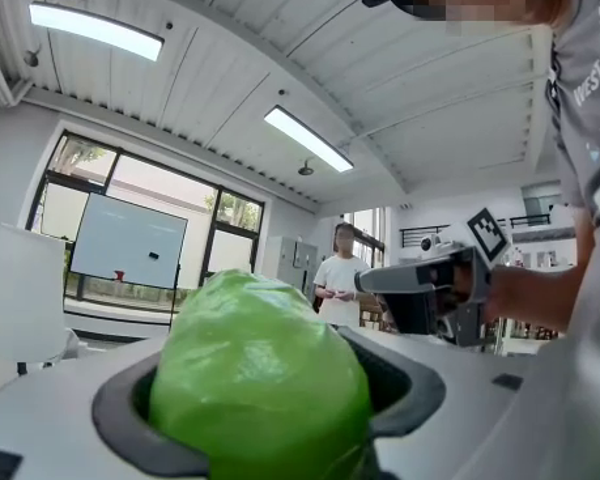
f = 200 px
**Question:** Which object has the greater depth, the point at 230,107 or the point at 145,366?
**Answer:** The point at 230,107

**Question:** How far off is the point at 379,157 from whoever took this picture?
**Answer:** ~2.43 meters

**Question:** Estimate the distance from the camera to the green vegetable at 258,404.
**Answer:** ~0.05 meters

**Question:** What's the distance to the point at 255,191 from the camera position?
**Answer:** ~3.50 meters

